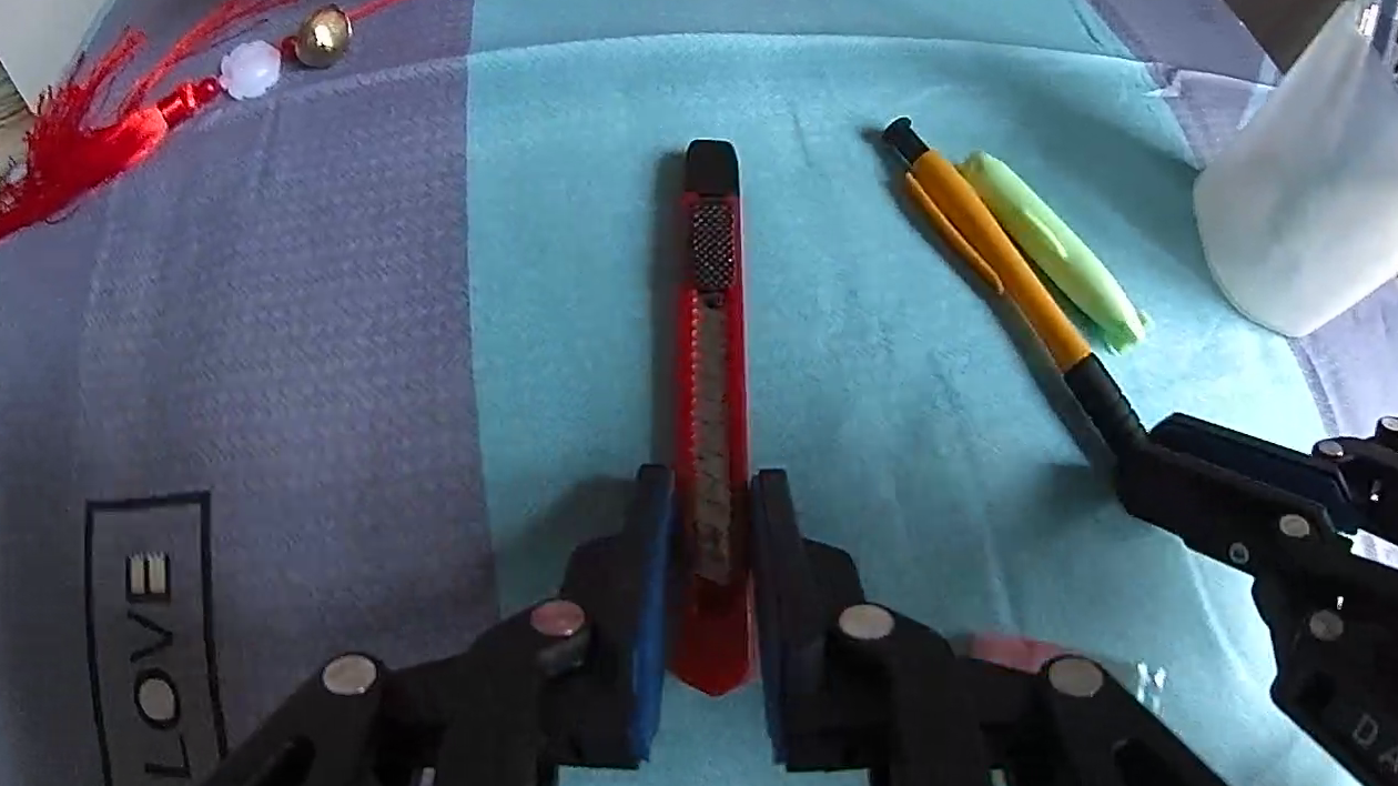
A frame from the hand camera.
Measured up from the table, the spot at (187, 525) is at 0.0 cm.
